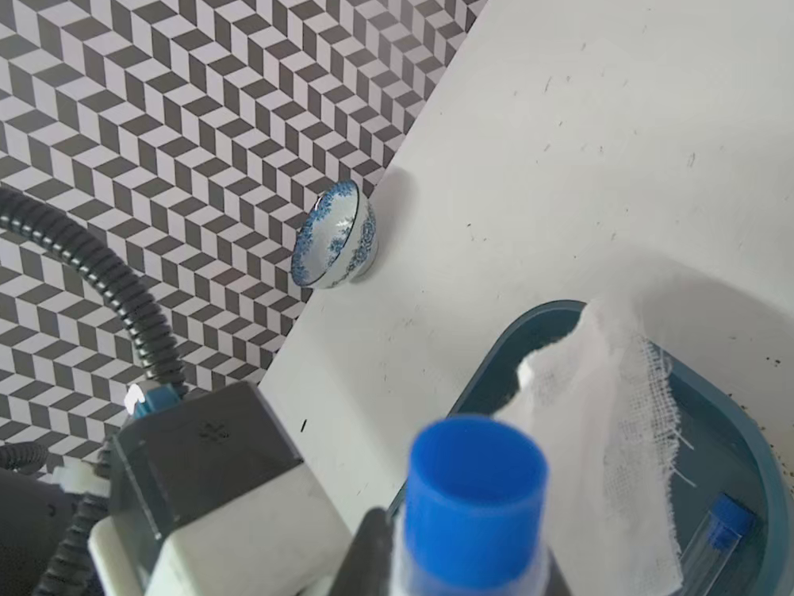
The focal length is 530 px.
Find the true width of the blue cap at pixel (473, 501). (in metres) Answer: About 0.016 m.
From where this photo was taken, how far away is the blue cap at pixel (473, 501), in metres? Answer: About 0.059 m.
